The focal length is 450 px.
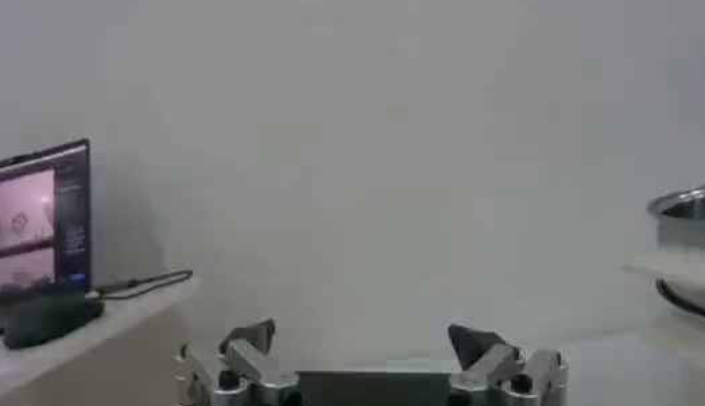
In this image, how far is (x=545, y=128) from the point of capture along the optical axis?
26.05 inches

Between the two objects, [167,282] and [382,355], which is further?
[382,355]

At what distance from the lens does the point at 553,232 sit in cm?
67.1

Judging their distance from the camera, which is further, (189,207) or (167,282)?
(189,207)

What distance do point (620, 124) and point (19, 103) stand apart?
3.400 feet

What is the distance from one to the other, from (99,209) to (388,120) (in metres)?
0.559

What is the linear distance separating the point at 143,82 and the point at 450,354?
0.702 metres

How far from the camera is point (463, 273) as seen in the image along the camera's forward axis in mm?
702

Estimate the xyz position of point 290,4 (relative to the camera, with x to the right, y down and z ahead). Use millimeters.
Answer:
(-100, -318, 724)

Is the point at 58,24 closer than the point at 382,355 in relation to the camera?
No

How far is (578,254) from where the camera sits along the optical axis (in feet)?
2.185

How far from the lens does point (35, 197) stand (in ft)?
2.360

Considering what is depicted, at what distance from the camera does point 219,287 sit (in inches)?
30.85

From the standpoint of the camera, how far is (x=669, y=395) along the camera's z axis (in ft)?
1.590

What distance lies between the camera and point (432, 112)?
0.692m

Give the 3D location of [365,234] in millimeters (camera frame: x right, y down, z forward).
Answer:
(22, 51, 727)

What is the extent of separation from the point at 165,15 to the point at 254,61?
0.185 m

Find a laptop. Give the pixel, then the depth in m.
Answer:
[3,227], 0.728 m
